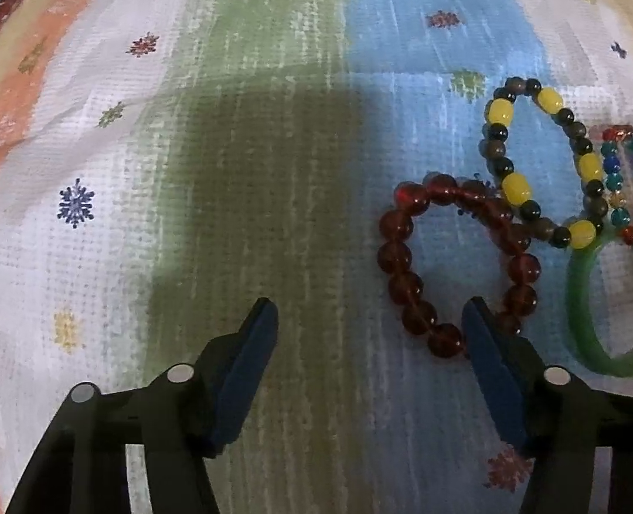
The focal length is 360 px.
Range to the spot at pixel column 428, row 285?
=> 13.5cm
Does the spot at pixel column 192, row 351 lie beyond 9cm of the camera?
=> yes
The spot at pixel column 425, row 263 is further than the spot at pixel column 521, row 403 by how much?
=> 7.1cm
